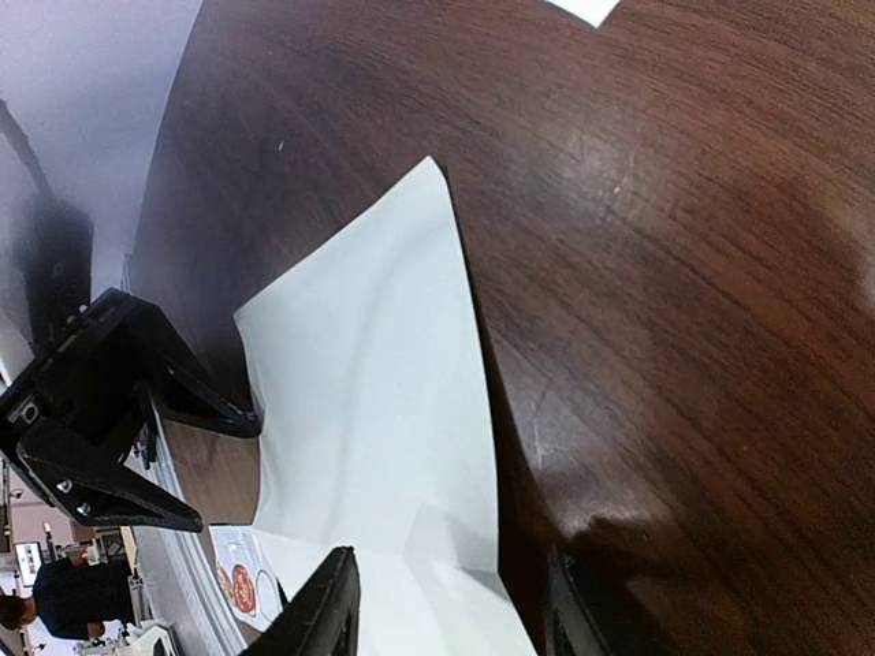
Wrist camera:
What distance along the pointing axis separates the jaws from the whiter sheet at (362, 345)? 65 mm
Checking alignment with the whiter sheet at (362, 345): does the arm go left or right? Left
How far above or below the gripper's pointing line does the whiter sheet at (362, 345) sit in the in-hand camera? 24 mm up
